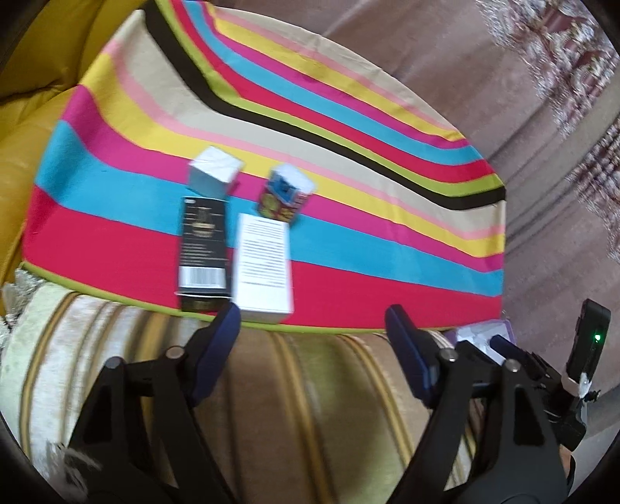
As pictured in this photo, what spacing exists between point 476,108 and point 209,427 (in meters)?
0.882

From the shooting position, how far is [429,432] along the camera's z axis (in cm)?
4.1

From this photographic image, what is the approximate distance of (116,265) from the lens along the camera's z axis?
14.4cm

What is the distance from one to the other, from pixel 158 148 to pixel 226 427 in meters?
0.278

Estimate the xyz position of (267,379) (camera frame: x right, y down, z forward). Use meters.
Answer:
(-0.026, 0.078, 0.119)

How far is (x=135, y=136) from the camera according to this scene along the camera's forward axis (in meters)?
0.197

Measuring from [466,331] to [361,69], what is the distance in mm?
630

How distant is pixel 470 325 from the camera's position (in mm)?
341

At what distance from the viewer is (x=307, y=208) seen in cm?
28.4

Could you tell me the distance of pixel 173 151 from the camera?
0.228m

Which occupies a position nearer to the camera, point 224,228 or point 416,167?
point 224,228

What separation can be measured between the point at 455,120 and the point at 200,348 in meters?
0.846

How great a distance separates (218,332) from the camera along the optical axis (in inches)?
3.39

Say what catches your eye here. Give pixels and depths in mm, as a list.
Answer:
- striped multicolour cloth (349, 217): 315 mm
- barcode (203, 277): 144 mm
- small white cube-shaped box (214, 173): 203 mm
- small red-and-blue printed box (285, 194): 218 mm

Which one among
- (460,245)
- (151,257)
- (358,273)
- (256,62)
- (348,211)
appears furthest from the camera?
(460,245)

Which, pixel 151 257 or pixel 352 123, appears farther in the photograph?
pixel 352 123

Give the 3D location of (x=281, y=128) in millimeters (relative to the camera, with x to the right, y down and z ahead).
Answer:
(-50, -191, 360)

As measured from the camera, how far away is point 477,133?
22.44 inches
